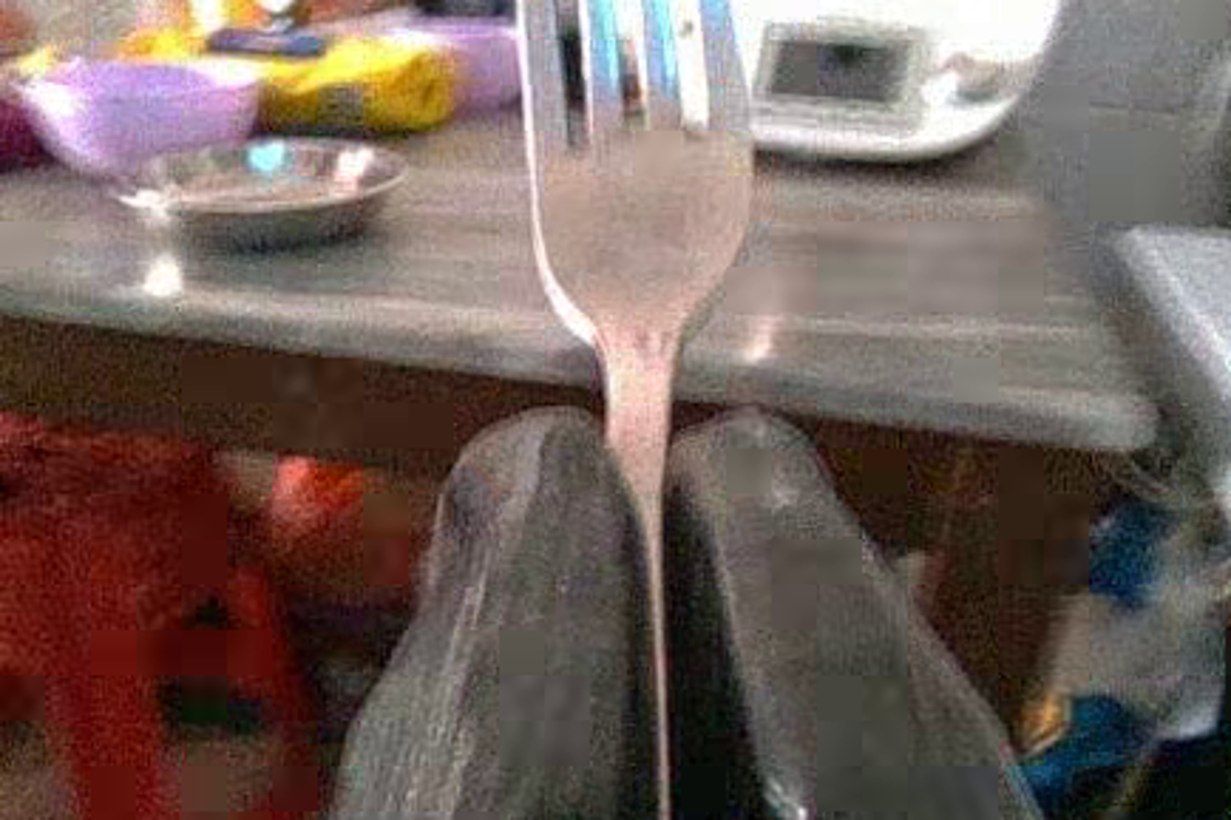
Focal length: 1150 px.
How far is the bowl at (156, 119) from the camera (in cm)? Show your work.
Physical size ≈ 13.6 cm
Endpoints: (32, 119), (251, 119)
Size in the image = 251 − 32 = 219 px
Distance = focal length × physical size / size in the image = 1150 × 13.6 / 219 = 71.4 cm
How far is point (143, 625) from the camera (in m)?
0.89
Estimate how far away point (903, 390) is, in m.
0.47
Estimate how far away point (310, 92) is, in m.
0.84
